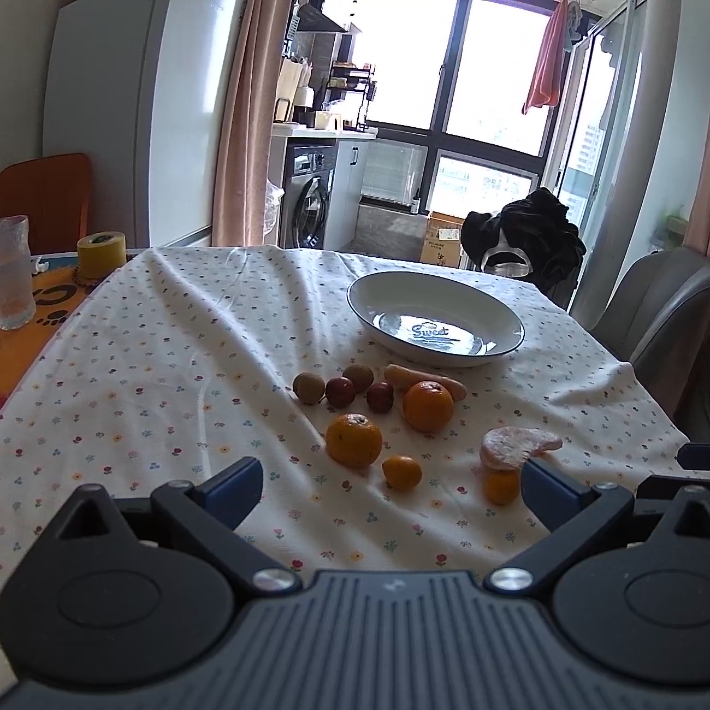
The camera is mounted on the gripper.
Q1. To get the yellow tape roll over to the white plate @ (429, 319), would it have to go right or left in the image?
A1. Right

Q2. which direction does the yellow tape roll need to be dragged to reach the small orange @ (353, 439), right or left?
A2. Right

Q3. From this view, does the small orange @ (353, 439) appear narrower than 7.8 centimetres? Return a boolean.
A3. True

